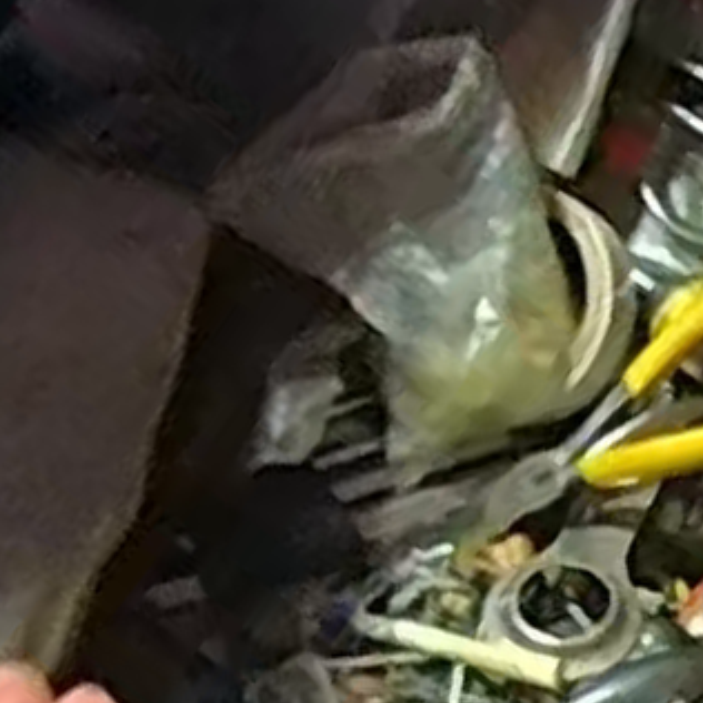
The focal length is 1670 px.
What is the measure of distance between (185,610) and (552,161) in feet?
0.477

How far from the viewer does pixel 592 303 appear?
1.372ft

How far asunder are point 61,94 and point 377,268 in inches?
3.49

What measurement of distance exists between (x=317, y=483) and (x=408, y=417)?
3.0cm

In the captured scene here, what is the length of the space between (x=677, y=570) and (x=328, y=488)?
0.089m

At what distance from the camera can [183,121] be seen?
1.358 feet

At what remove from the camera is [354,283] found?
1.295ft

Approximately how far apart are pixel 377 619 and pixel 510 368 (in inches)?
2.71

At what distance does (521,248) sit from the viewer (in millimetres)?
405

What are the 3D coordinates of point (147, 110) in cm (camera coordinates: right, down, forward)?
(-5.0, -5.9, 41.5)

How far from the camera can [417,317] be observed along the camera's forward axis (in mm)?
395

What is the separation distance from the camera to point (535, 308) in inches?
16.07

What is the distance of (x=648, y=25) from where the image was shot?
439 millimetres

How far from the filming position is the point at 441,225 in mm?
403

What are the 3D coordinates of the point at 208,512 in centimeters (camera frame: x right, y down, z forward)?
(-3.6, 4.0, 41.6)

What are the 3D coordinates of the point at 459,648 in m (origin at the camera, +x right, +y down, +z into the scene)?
(0.025, 0.068, 0.381)

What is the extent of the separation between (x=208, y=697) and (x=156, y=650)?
17 millimetres

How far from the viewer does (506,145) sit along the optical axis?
0.401 m
